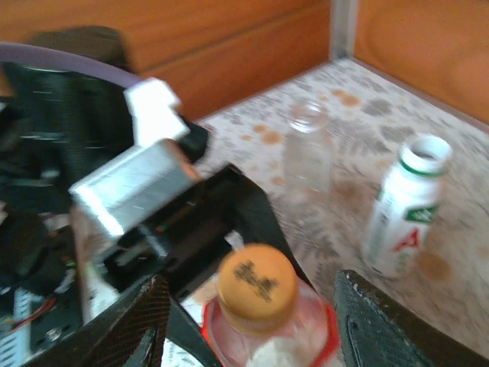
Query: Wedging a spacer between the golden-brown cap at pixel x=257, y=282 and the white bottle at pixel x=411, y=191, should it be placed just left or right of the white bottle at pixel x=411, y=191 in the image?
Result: left
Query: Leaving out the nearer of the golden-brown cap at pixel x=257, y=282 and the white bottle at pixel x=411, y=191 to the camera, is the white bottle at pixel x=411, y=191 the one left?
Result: yes
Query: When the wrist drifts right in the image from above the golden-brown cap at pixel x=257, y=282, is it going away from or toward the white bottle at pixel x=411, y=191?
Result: toward
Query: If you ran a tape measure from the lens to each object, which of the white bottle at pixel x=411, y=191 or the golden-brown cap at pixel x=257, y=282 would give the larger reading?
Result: the white bottle
